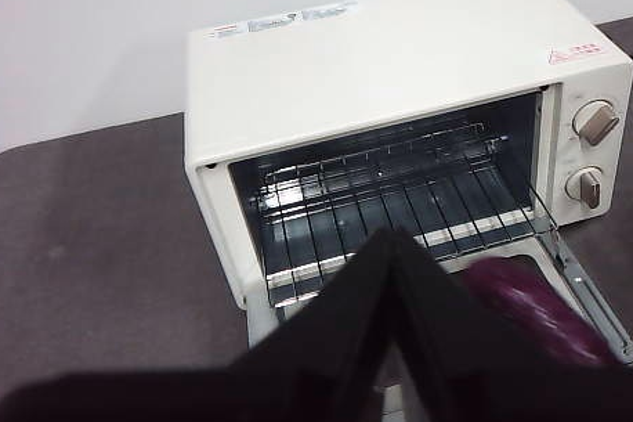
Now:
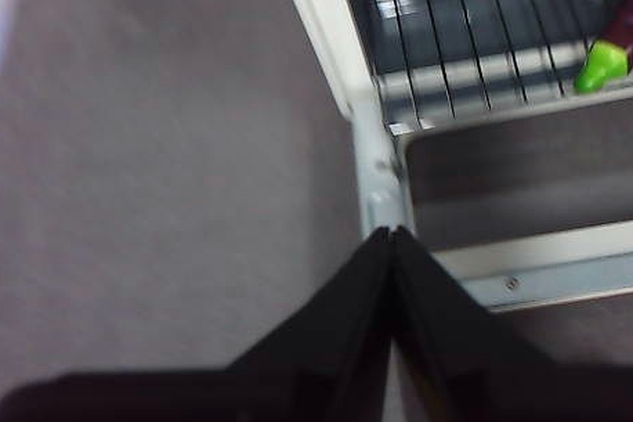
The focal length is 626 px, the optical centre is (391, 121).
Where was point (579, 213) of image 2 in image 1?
hidden
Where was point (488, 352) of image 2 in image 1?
on the gripper
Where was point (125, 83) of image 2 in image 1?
[44, 299]
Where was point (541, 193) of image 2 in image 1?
hidden
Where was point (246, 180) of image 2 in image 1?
hidden
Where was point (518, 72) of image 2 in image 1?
hidden
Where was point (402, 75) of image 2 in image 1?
[286, 265]
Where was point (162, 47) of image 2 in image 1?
[81, 266]
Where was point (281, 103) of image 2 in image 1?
[185, 303]
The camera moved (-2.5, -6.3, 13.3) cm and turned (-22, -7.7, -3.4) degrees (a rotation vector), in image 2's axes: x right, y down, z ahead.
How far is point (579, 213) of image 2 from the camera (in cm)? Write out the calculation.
Same point in image 1: hidden, so can't triangulate
Depth ≈ 43.4 cm
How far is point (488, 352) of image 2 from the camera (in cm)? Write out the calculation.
Same point in image 1: it moves with the camera, so can't triangulate
Depth ≈ 8.2 cm
